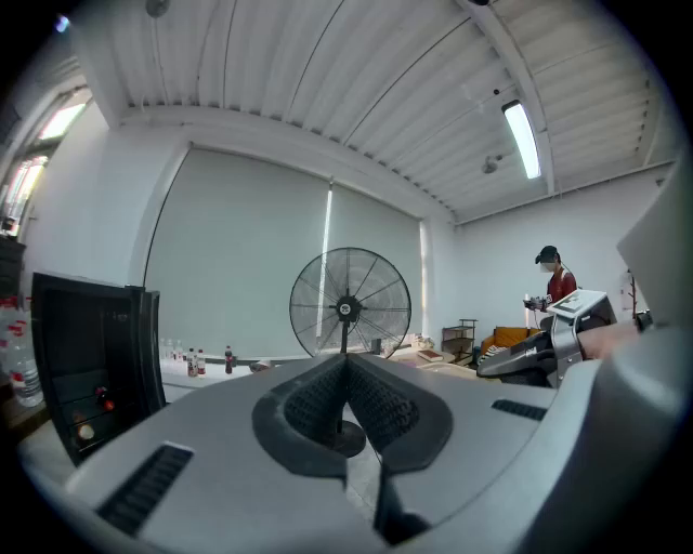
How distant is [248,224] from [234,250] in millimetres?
325

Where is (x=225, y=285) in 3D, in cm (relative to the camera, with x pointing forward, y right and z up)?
(141.2, -121.1, -10.4)

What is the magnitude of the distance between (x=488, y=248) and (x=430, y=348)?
2805 mm

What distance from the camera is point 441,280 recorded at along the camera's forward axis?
296.0cm

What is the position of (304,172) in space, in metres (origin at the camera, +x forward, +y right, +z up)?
(2.010, -0.592, 1.408)

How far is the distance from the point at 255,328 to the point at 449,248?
3.909 meters

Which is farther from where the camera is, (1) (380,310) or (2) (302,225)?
(2) (302,225)

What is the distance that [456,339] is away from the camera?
2.707 metres

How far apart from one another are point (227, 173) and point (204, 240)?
0.858 metres

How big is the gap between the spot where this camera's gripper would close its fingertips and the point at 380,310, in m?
1.012

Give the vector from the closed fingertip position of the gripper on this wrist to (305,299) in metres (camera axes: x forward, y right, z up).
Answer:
(1.021, -0.304, -0.120)

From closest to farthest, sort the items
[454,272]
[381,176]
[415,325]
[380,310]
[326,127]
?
1. [380,310]
2. [326,127]
3. [381,176]
4. [415,325]
5. [454,272]

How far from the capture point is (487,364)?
163 millimetres

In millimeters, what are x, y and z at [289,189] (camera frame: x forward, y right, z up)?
(1879, -735, 1074)

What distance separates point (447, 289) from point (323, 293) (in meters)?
2.950

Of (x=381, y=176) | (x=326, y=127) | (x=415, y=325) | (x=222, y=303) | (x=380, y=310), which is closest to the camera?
(x=380, y=310)

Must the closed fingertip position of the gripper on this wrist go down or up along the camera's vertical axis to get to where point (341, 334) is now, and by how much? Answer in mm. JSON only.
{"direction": "down", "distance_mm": 385}

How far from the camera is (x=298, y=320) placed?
110.3 cm

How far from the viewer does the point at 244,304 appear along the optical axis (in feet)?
4.866

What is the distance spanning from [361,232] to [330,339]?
1.652 m

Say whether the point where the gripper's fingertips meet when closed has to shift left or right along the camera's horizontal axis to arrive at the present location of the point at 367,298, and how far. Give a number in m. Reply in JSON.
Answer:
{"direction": "right", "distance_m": 0.127}

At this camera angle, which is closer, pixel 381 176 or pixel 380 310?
pixel 380 310

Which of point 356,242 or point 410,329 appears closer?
point 356,242

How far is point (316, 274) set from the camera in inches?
45.13

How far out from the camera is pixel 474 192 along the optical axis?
8.779 feet

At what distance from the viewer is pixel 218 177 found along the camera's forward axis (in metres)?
1.428

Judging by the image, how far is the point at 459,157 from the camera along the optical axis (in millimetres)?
1907
